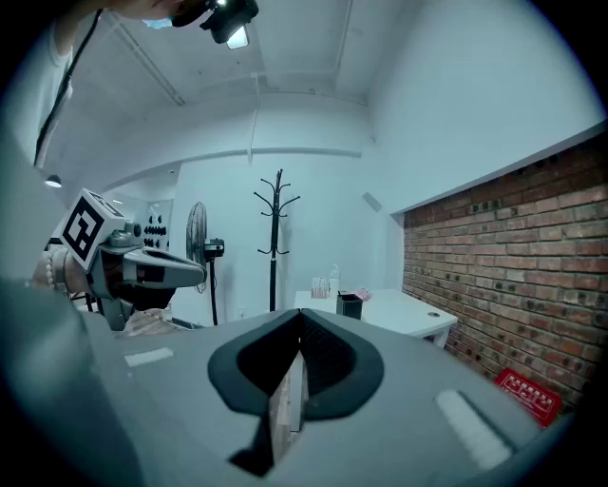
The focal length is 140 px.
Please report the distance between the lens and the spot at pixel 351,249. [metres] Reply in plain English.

Looking through the camera, the spot at pixel 351,249 is about 1.34 meters away.

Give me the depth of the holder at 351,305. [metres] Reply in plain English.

The range from the camera to the holder at 351,305 is 0.54 meters.

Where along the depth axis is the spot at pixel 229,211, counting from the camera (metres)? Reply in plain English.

The z-distance from the camera to the spot at pixel 229,211 is 1.39 meters.

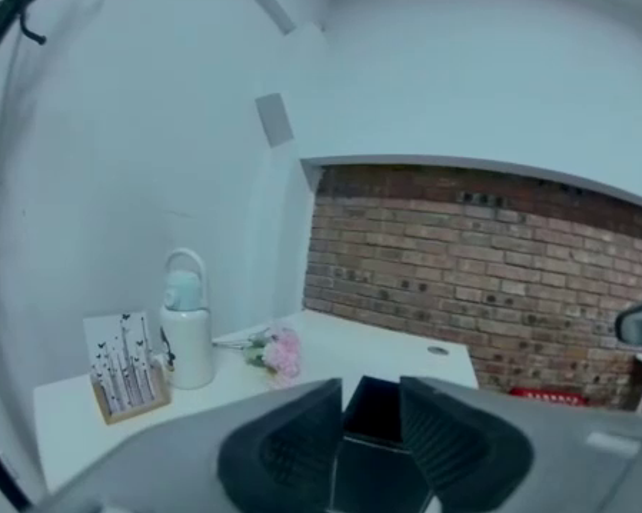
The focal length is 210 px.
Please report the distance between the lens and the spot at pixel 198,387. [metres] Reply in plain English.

Looking through the camera, the spot at pixel 198,387 is about 0.30 meters away.

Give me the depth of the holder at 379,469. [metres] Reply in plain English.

The range from the camera to the holder at 379,469 is 0.11 meters.

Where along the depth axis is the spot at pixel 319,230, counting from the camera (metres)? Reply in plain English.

The z-distance from the camera to the spot at pixel 319,230 is 1.04 meters.

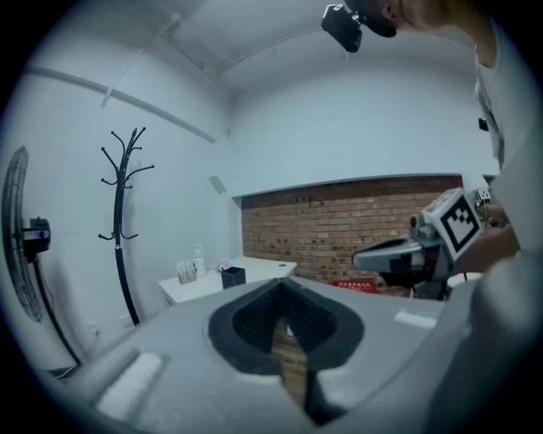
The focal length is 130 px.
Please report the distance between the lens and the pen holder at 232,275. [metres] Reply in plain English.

Looking through the camera, the pen holder at 232,275 is about 0.53 meters away.

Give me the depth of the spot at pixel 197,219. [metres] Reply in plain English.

The range from the camera to the spot at pixel 197,219 is 1.15 meters.

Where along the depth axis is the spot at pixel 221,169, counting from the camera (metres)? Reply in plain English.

The z-distance from the camera to the spot at pixel 221,169 is 1.27 meters.

